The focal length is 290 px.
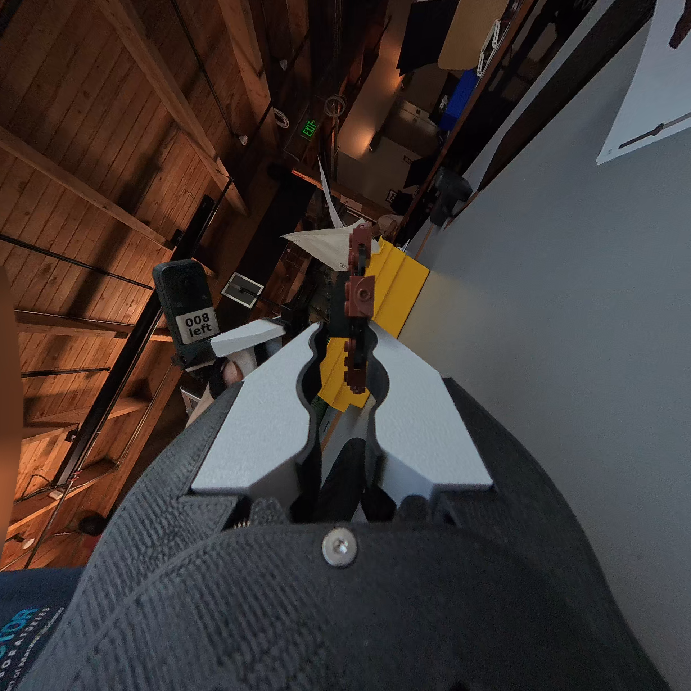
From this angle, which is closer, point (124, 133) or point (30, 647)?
point (30, 647)

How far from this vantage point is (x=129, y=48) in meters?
2.406

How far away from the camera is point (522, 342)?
0.164m

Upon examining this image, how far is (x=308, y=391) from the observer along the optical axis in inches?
4.01

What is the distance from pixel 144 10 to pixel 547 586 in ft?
13.341

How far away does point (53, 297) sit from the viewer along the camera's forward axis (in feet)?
9.352

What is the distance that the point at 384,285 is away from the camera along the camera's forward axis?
1.601ft

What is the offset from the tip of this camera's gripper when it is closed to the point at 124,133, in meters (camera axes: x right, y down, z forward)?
(-2.088, -1.991, 2.586)

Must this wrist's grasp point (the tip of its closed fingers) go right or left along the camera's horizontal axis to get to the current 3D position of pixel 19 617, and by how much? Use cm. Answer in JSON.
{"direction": "left", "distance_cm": 25.7}

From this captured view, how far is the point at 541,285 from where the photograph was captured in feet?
0.566

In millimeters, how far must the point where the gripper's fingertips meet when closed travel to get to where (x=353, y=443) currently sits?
257

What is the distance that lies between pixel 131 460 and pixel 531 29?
6.662 m

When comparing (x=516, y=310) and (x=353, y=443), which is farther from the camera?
(x=353, y=443)

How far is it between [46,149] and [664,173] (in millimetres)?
3530

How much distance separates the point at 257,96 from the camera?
408.4 cm

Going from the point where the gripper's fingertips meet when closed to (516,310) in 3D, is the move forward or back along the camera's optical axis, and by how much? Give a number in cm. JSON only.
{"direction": "forward", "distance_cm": 3.2}

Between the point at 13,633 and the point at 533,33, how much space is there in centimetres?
223.3

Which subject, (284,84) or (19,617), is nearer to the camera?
(19,617)

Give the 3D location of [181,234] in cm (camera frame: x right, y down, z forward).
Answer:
(-216.4, -146.2, 381.8)

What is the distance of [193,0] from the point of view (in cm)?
276.0

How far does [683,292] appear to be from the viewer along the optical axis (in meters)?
0.095

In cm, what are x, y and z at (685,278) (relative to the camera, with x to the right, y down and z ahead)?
(11.4, -2.2, 9.7)

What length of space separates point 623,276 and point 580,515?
0.315 ft

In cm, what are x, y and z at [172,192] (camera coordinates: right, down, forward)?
(-218.0, -192.6, 364.6)

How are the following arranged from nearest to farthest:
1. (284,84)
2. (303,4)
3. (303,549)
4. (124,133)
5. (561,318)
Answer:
(303,549), (561,318), (124,133), (303,4), (284,84)

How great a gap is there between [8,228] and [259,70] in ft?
10.796

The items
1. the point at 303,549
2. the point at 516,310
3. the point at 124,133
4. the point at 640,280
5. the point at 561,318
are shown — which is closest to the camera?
the point at 303,549
